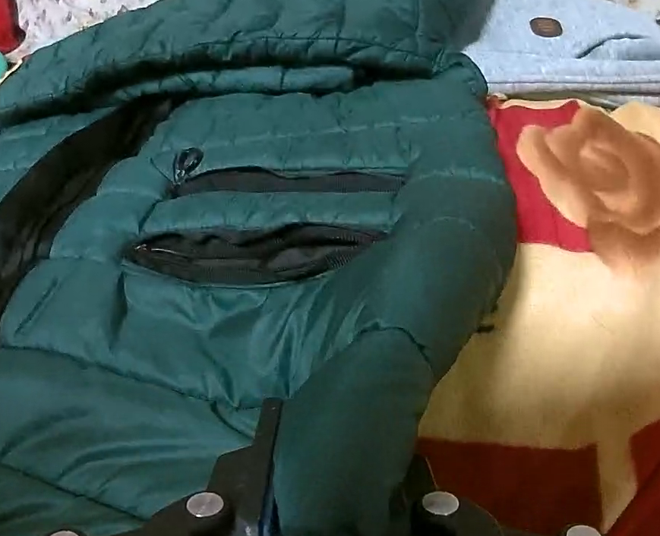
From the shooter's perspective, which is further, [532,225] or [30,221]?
[30,221]

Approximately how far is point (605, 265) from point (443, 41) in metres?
0.21

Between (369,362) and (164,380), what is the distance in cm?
8.2

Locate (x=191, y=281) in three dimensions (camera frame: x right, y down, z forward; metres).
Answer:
(-0.053, 0.005, 0.177)

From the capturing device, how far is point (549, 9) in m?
0.34

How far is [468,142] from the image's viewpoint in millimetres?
205

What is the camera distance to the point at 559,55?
0.993 feet

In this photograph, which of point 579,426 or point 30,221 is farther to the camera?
point 30,221

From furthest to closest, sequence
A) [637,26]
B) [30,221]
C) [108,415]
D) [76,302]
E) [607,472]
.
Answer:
[637,26] → [30,221] → [76,302] → [108,415] → [607,472]

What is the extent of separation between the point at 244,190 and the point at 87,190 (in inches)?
4.17

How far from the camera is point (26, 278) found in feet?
0.66

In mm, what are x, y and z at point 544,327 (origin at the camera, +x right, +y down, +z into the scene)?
(74, 20, 152)

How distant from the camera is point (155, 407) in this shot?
0.15 m

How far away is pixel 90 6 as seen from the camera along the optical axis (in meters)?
0.57

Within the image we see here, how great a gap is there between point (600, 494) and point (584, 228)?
0.375 feet

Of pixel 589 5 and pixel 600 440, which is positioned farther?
pixel 589 5

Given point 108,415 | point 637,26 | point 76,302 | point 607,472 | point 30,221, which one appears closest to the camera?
point 607,472

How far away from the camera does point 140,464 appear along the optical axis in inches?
5.42

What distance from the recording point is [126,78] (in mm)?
323

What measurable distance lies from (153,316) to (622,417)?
16.7 cm

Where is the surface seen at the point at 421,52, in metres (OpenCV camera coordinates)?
(0.062, -0.145, 0.291)

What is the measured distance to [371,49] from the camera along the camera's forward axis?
0.29 metres

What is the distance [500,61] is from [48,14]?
28.27 inches
